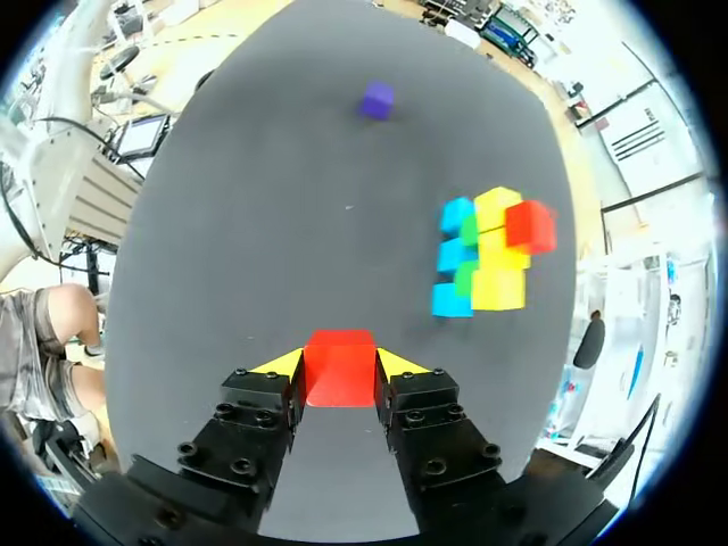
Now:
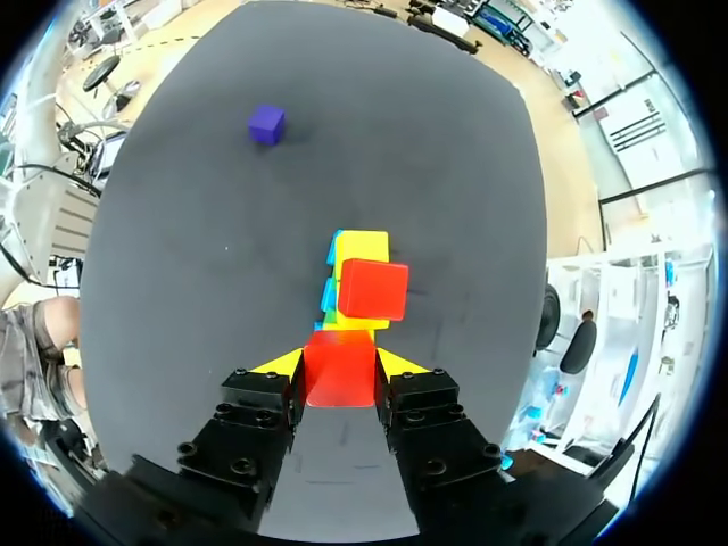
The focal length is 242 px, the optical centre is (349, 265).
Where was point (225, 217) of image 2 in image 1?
[343, 175]
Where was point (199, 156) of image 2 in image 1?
[303, 114]
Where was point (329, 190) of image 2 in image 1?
[436, 166]
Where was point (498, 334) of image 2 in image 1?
[554, 306]
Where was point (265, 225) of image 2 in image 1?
[386, 188]
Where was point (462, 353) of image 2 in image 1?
[534, 319]
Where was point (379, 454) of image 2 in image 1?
hidden
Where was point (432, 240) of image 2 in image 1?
hidden
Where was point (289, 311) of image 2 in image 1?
[413, 272]
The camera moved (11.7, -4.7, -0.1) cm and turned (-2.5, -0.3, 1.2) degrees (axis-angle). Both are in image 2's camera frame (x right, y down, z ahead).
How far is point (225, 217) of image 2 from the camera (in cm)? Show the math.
Same point in image 1: (343, 175)
Lens distortion: too large to triangulate
Depth by eye ≈ 21.4 cm
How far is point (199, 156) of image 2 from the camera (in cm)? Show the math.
Same point in image 1: (303, 114)
Lens distortion: too large to triangulate
Depth by eye ≈ 21.2 cm
